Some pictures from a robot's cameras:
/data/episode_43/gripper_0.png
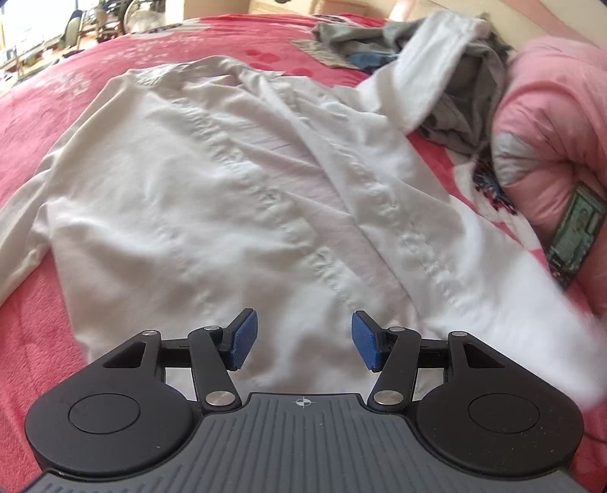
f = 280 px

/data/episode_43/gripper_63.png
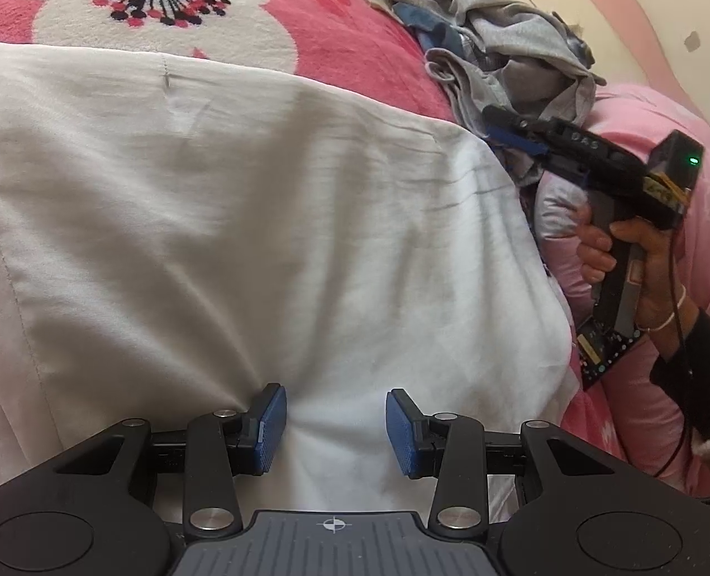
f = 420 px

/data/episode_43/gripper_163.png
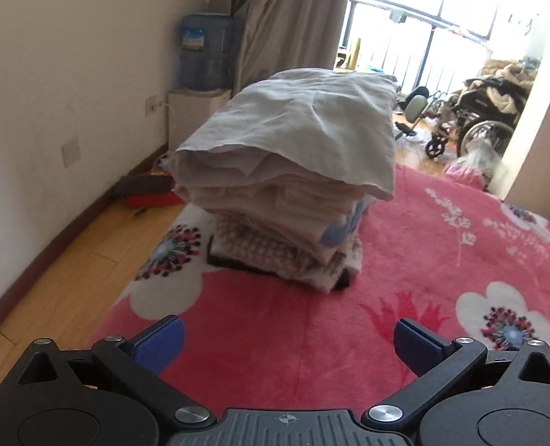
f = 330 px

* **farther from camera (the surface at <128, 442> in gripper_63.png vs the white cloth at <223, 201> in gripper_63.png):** The white cloth at <223, 201> in gripper_63.png.
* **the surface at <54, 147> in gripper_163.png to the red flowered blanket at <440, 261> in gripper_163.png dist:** 121.3 centimeters.
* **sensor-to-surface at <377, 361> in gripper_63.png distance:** 17.3 centimeters.
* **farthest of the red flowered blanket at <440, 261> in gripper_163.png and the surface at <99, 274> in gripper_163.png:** The surface at <99, 274> in gripper_163.png.
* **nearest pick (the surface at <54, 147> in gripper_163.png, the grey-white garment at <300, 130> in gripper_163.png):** The grey-white garment at <300, 130> in gripper_163.png.
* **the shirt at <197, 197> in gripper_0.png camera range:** 22.3 centimeters.
